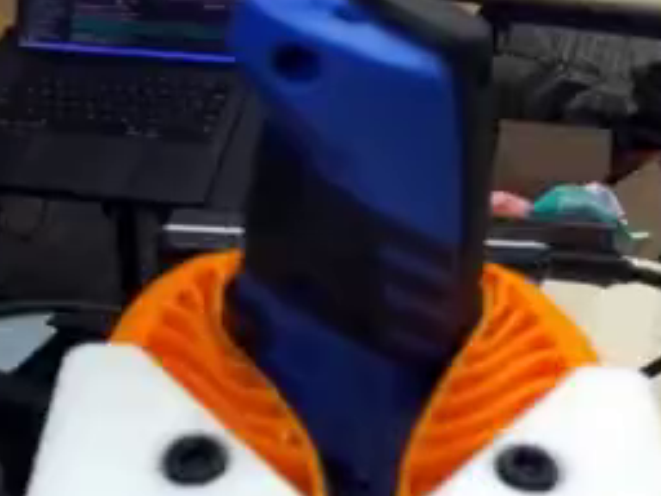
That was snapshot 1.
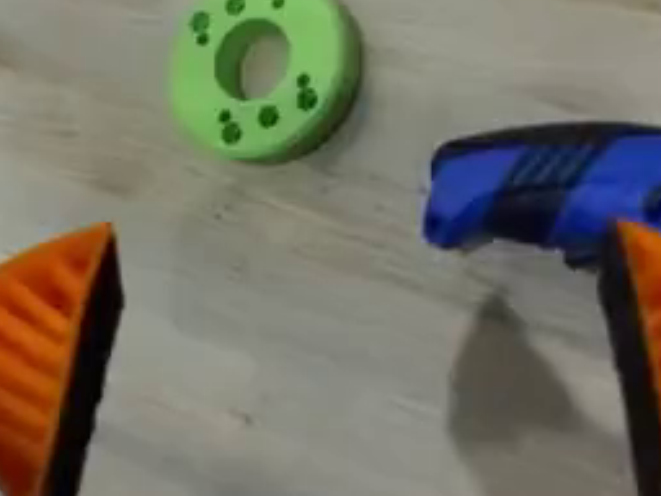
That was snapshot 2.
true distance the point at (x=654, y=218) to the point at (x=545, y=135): 2.0in
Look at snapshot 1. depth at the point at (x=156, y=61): 44.6in
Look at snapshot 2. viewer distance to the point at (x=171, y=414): 17.2in
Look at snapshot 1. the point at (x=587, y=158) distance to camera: 45.5in
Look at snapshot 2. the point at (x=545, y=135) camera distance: 13.8in
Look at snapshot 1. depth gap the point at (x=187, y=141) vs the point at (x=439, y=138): 35.9in
